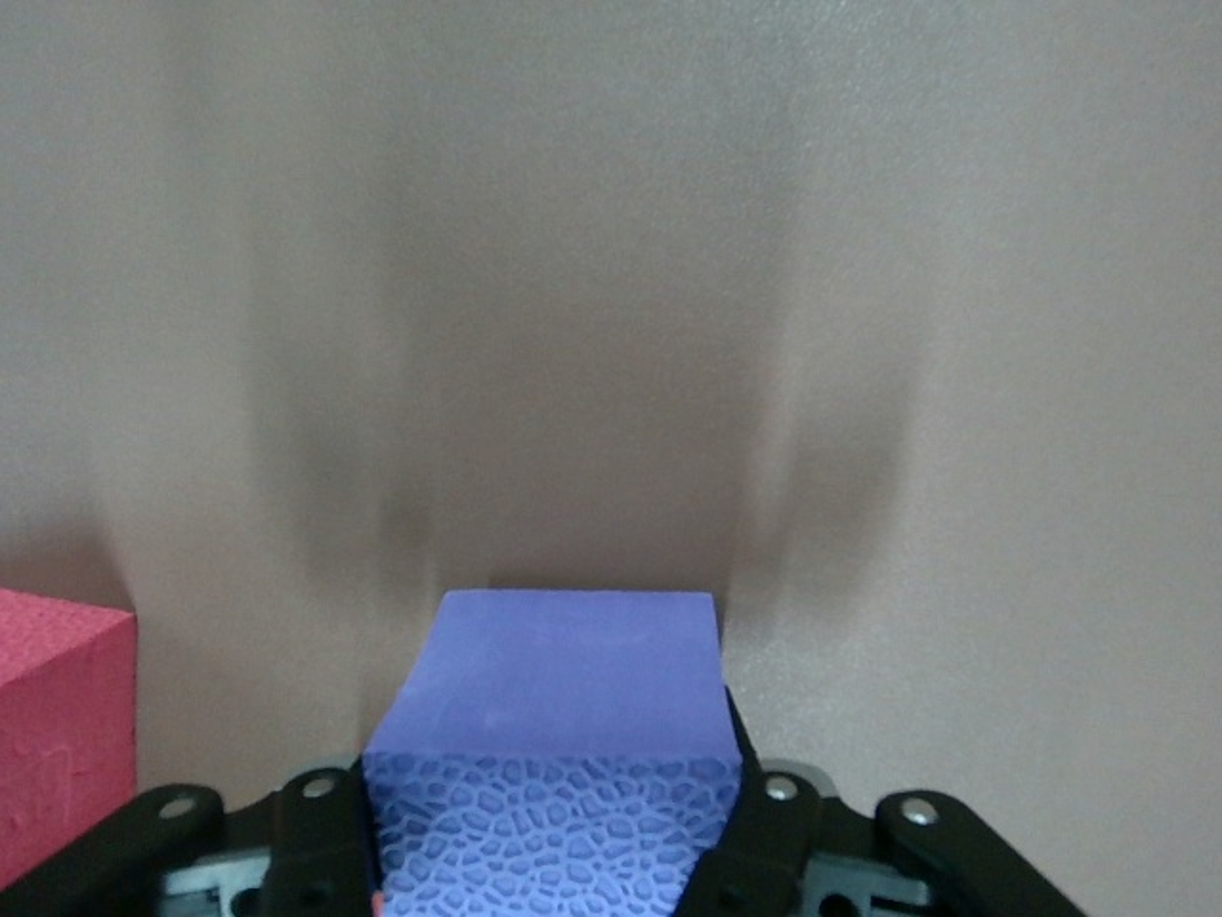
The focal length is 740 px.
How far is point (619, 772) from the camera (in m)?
0.115
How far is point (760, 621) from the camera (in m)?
0.168
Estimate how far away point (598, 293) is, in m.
0.158
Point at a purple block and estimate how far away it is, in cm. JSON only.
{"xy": [554, 763], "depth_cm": 11.5}
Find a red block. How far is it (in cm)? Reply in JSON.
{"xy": [65, 650], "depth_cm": 16.2}
